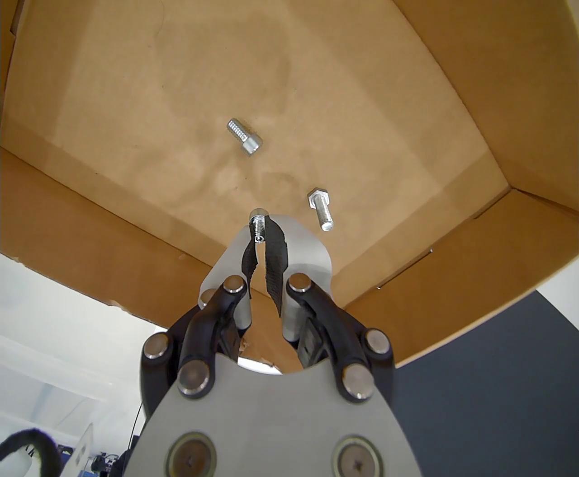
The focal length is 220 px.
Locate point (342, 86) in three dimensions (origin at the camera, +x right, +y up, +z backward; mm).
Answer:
(37, 81, -116)

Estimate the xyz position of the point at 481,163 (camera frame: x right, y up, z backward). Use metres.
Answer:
(0.143, 0.047, -0.137)

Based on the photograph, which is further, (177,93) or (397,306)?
(397,306)

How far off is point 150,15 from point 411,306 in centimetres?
24.5

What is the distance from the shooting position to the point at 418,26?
9.7 cm

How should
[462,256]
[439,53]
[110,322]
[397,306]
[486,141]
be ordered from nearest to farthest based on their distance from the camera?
[439,53] → [486,141] → [462,256] → [397,306] → [110,322]

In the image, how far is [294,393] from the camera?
5.5 cm

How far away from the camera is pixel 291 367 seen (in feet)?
0.54

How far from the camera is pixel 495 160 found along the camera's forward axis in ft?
0.45

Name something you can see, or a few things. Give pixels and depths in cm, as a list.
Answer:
- small silver bolt [259, 217]: 12.8 cm

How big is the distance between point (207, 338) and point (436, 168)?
168mm

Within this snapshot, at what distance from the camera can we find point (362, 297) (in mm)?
205

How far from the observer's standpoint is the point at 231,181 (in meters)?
0.14

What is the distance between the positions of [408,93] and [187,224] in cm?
16.6

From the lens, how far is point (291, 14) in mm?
100

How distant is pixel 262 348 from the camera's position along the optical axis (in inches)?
6.30

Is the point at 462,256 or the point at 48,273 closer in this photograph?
the point at 48,273

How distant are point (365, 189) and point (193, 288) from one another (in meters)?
0.14
